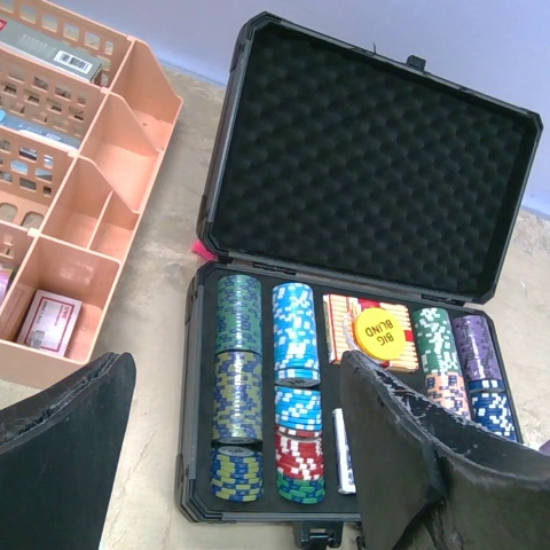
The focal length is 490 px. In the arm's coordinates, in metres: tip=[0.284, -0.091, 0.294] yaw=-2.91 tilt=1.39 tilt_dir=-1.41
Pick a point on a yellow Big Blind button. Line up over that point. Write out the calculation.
Yellow Big Blind button: at (375, 332)
Spot straight below the gripper: (111, 491)
Error right in the image ≈ 0.197 m
Error up in the image ≈ 0.131 m
Image right, in the arm's axes = (cos(yaw), sin(yaw)) = (cos(-2.91), sin(-2.91)) = (-0.973, -0.230)
Image up, in the arm's axes = (-sin(yaw), cos(yaw)) = (0.230, -0.973)
Move = error right * image right + error up * image up = 0.197 * (-0.973, -0.230) + 0.131 * (0.230, -0.973) = (-0.162, -0.173) m
Goal = tip + move = (0.284, -0.091) + (-0.162, -0.173) = (0.122, -0.264) m
Length of the move = sqrt((-0.162)^2 + (-0.173)^2) = 0.237 m
Lined up to begin with (within 0.02 m)? 0.237 >= 0.02, so no
